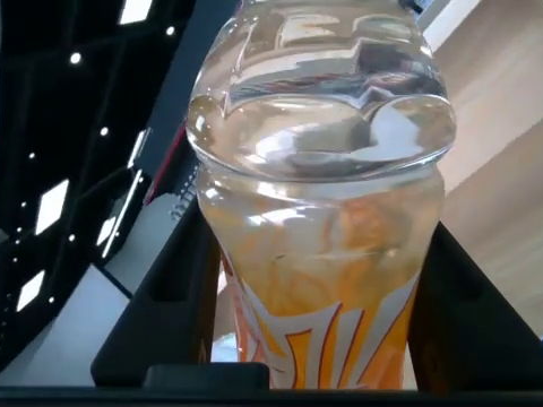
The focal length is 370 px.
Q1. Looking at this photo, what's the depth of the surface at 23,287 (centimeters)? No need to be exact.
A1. Approximately 407 centimeters.

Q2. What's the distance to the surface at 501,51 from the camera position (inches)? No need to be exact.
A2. I'd estimate 15 inches.

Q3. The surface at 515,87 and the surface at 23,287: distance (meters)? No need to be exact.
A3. I'd say 4.84 meters.

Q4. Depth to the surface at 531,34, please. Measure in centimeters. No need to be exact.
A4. 36 centimeters, roughly.

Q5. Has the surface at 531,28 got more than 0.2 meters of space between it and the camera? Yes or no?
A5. Yes

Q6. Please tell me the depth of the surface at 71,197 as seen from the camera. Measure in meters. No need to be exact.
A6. 3.78 meters or so.

